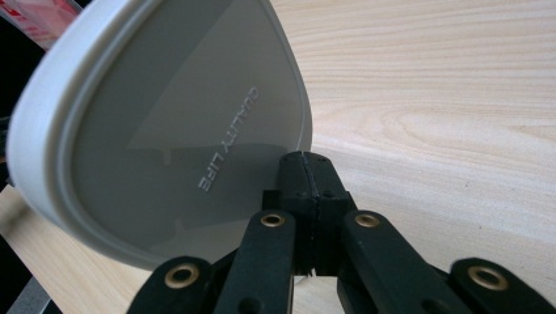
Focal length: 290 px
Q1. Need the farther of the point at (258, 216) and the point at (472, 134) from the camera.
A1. the point at (472, 134)

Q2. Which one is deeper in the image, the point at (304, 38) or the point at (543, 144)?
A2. the point at (304, 38)

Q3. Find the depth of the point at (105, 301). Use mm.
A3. approximately 256 mm

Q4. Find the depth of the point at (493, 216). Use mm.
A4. approximately 161 mm

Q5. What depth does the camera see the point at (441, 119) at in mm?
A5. approximately 204 mm

